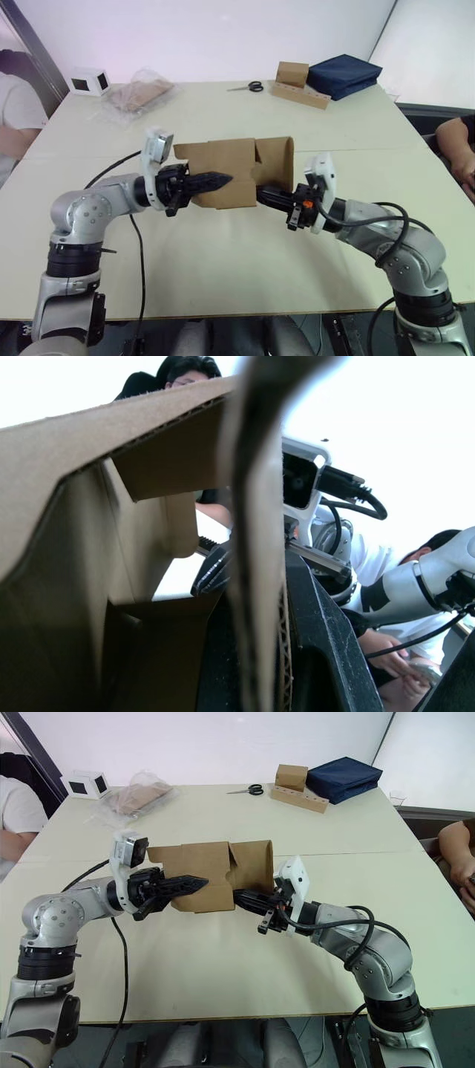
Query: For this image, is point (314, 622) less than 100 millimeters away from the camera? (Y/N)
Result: Y
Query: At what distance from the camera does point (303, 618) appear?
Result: 63 millimeters
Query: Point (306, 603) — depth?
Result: 66 millimeters
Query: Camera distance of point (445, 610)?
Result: 301 millimeters
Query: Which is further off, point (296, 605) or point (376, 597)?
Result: Point (376, 597)
